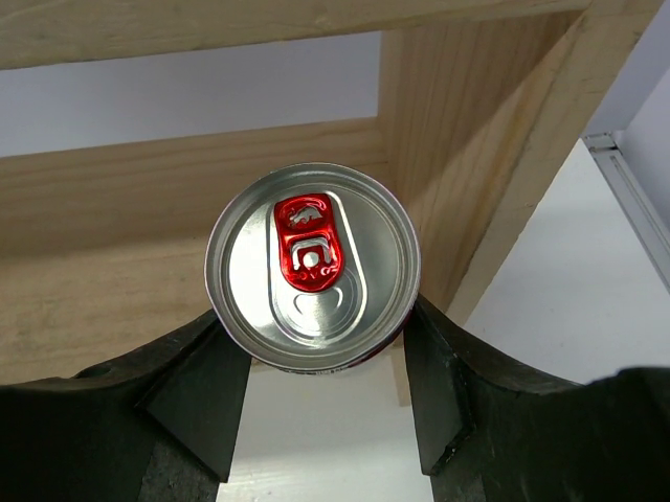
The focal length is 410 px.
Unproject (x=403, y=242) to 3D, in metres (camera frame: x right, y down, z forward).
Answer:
(0.014, -0.002, 0.099)

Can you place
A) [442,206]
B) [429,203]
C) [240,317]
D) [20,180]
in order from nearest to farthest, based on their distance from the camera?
[240,317], [442,206], [429,203], [20,180]

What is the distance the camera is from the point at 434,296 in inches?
8.71

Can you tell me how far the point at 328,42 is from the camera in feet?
1.49

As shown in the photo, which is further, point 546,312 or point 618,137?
point 618,137

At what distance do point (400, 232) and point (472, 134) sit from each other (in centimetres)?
6.4

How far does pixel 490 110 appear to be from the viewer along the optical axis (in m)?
0.12

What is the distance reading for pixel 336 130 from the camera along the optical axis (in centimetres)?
34.0

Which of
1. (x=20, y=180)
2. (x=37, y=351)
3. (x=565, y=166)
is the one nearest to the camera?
(x=37, y=351)

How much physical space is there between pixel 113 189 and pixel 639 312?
0.56m

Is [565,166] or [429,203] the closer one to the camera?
[429,203]

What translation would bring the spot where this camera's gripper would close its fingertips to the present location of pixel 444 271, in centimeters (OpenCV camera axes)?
(5.4, -0.8, 4.8)

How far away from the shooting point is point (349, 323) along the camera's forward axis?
0.09 metres

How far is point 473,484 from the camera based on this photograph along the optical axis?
0.234 feet

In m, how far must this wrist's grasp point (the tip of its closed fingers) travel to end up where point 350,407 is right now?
0.32

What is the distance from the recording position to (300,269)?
0.314 ft

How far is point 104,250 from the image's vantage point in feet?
0.94

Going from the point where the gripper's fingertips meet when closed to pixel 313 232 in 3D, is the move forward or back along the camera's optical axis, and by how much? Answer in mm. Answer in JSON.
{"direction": "back", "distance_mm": 51}

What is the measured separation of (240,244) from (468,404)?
0.06 meters

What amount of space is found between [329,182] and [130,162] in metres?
0.28

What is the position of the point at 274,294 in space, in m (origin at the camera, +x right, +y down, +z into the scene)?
(-0.016, 0.011, 0.098)

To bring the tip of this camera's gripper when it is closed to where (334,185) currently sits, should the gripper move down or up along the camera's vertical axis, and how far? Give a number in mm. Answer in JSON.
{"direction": "up", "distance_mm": 34}

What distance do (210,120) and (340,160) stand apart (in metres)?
0.28

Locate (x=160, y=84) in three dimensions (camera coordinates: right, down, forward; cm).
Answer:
(-21.3, -19.2, 47.5)

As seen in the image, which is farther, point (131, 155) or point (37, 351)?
point (131, 155)

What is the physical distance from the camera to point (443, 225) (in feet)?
0.63

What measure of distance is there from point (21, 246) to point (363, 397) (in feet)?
1.09
